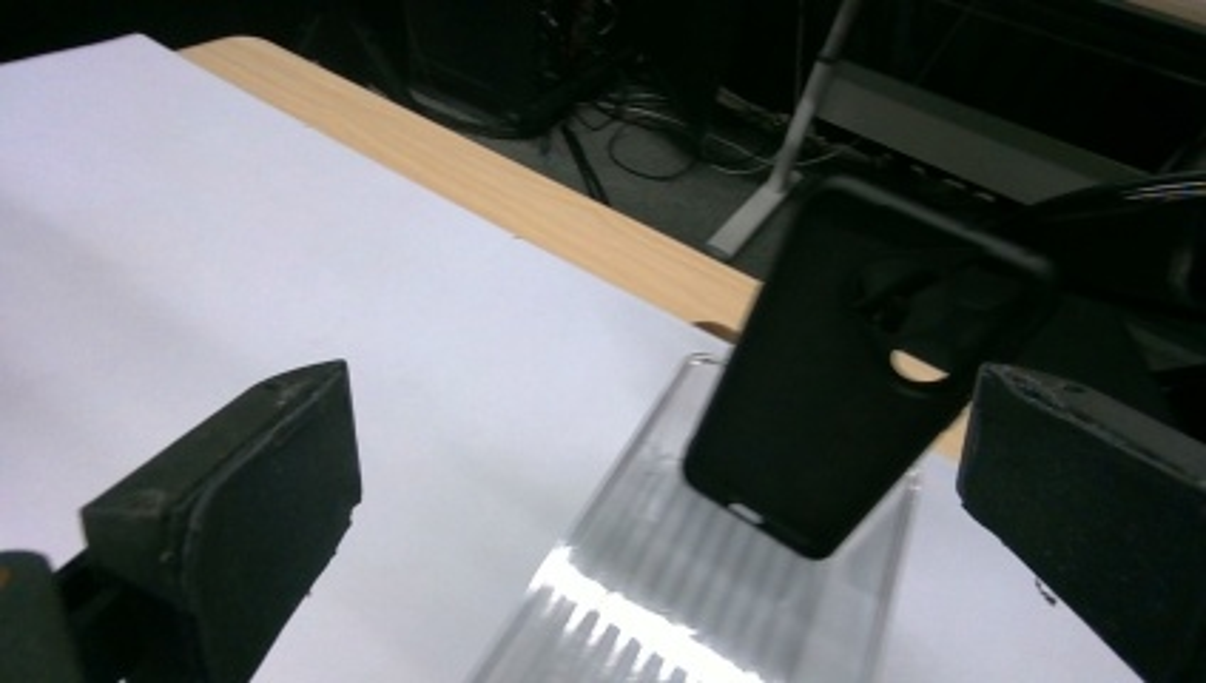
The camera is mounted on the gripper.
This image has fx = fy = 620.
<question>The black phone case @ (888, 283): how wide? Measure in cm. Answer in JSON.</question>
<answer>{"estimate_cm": 7.3}</answer>
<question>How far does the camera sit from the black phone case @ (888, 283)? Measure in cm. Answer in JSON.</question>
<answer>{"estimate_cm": 18.9}</answer>
